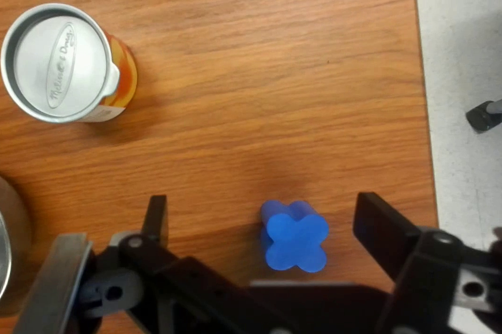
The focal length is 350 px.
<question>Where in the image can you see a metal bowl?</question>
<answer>(15, 225)</answer>
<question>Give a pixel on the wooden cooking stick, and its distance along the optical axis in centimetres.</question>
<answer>No wooden cooking stick in view, so I can't say.</answer>
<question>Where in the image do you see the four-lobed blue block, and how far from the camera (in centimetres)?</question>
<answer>(296, 242), 21.2 cm</answer>
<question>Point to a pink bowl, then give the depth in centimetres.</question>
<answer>I can't spot any pink bowl.</answer>
